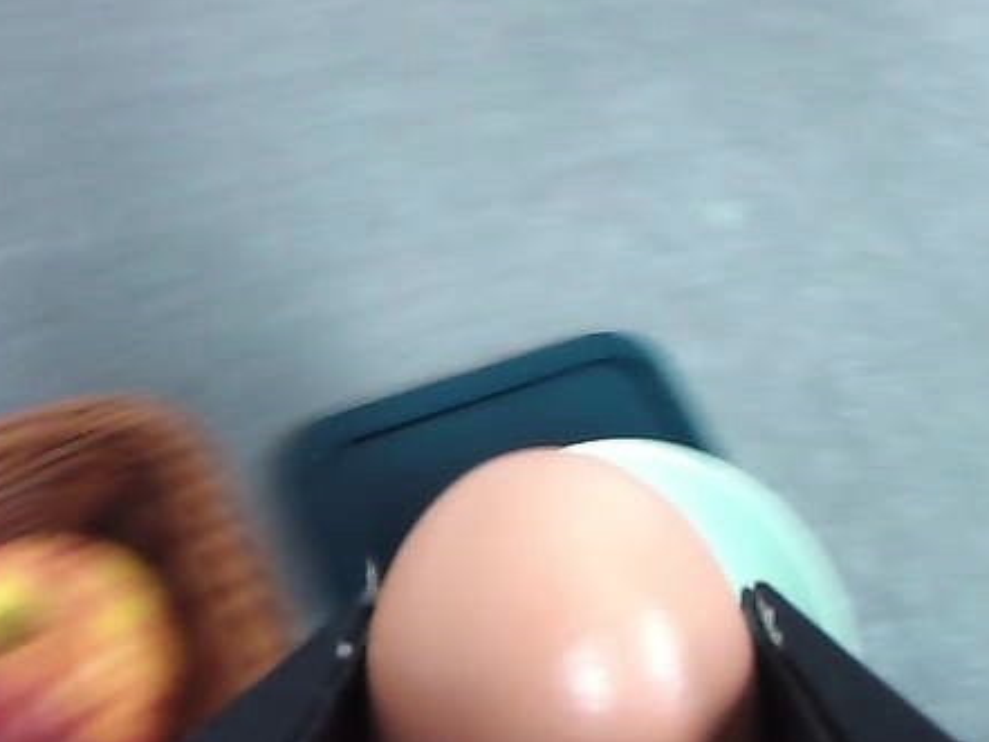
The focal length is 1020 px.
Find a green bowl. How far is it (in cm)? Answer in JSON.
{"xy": [761, 543], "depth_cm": 35.5}
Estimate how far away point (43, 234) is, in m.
0.41
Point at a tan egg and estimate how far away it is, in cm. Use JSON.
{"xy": [561, 655], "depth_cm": 9.4}
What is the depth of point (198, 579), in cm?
29.1
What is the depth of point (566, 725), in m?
0.09
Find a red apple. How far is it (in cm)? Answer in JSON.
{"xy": [14, 680], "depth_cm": 24.5}
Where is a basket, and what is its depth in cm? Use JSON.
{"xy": [119, 467], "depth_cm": 31.0}
